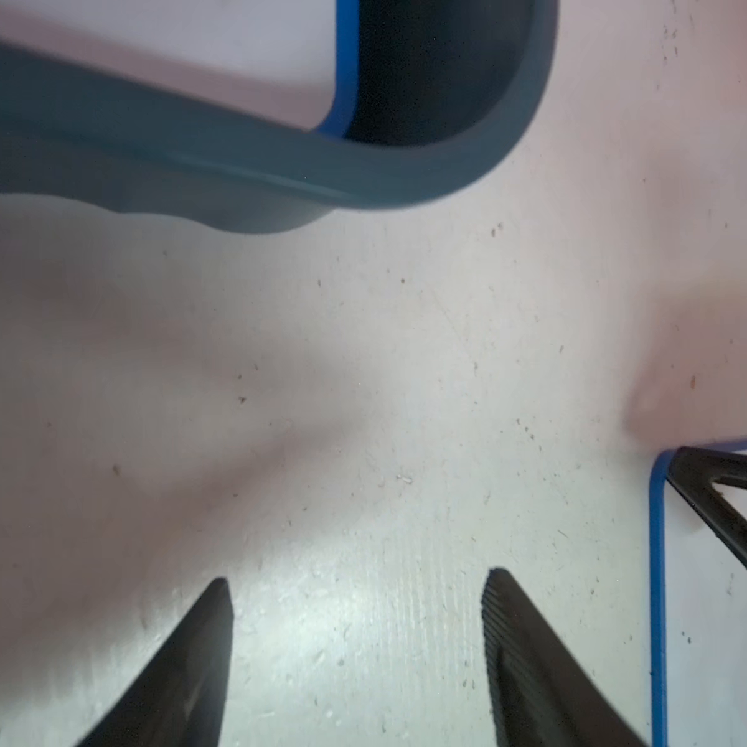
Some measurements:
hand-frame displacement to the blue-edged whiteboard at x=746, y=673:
Right: 272 mm, down: 209 mm, forward: 100 mm.
